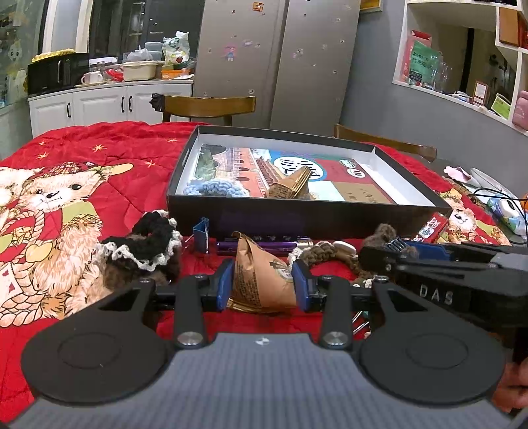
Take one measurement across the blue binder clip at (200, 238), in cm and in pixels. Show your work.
Physical span ≈ 2.6 cm
Edges: (200, 252), (201, 220)
Span in the image = √((201 − 200)² + (252 − 220)²) = 32 px
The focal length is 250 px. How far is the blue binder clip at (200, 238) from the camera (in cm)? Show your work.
Distance from the camera = focal length × physical span / span in the image = 250 × 2.6 / 32 = 20.3 cm
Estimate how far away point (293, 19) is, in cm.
107.9
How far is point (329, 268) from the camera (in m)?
0.199
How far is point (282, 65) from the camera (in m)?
1.223
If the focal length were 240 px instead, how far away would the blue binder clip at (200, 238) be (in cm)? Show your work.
Distance from the camera = focal length × physical span / span in the image = 240 × 2.6 / 32 = 19.5 cm
